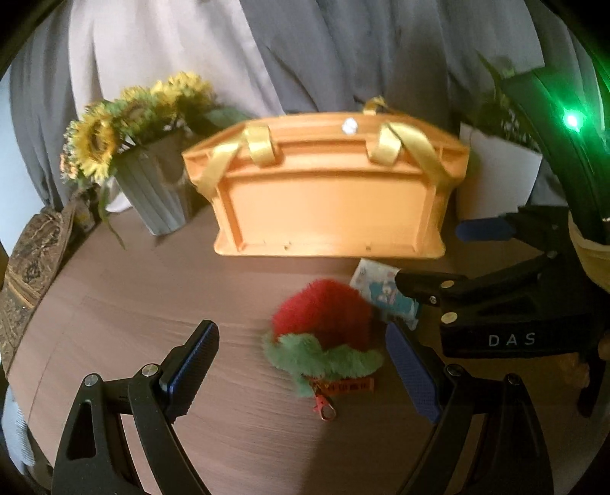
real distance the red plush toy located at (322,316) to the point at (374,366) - 0.05 m
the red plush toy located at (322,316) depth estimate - 0.15 m
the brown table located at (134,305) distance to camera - 0.25 m
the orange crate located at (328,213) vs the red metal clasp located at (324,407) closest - The red metal clasp
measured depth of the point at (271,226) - 0.26 m
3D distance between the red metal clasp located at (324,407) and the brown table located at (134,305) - 0.26 m
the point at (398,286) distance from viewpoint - 0.14 m
